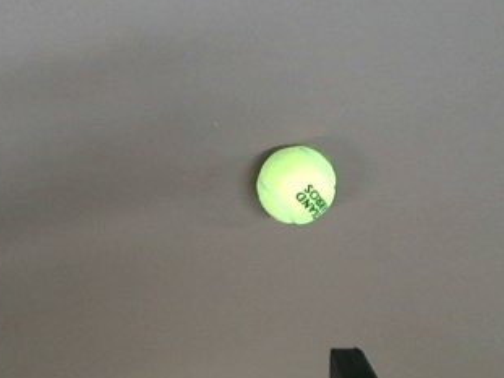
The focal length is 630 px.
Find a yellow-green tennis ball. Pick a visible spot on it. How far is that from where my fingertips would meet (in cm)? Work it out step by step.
Where the fingertips would meet: pixel (145, 361), depth ≈ 16.4 cm
Yellow-green tennis ball: pixel (297, 177), depth ≈ 53.1 cm
Ahead = object depth − fingertip depth = 53.1 − 16.4 = 36.7 cm
Right of the fingertips ≈ 10.4 cm
Down from the fingertips ≈ -2.1 cm
Distance = √(ahead² + right² + down²) = √(36.7² + 10.4² + (-2.1)²) = 38.2 cm
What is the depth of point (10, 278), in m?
0.610
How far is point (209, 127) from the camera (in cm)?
57.3
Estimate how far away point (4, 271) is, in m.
0.609
